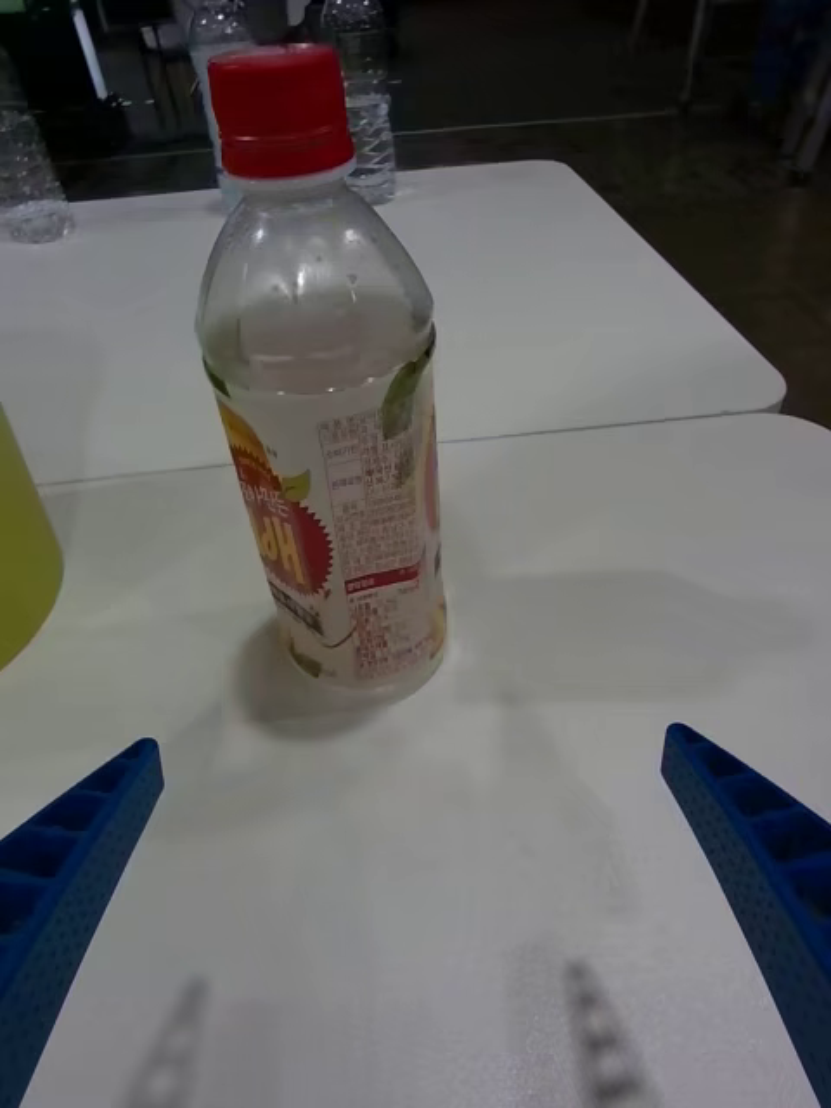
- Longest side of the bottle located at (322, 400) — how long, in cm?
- About 19.6 cm
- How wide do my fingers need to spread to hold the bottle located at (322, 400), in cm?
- About 6.3 cm
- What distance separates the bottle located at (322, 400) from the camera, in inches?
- About 7.1 in
